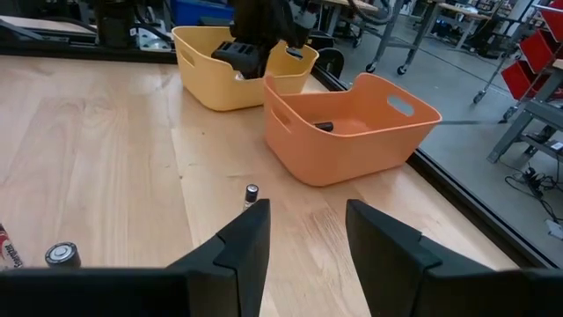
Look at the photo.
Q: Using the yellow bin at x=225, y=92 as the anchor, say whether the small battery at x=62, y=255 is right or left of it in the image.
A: left
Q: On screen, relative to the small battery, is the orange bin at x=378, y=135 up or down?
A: up
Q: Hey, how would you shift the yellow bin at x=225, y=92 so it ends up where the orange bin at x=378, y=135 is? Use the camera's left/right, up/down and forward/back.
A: right 6.8in, down 2.6in, back 3.9in
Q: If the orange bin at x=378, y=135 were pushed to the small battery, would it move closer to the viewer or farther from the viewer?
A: closer
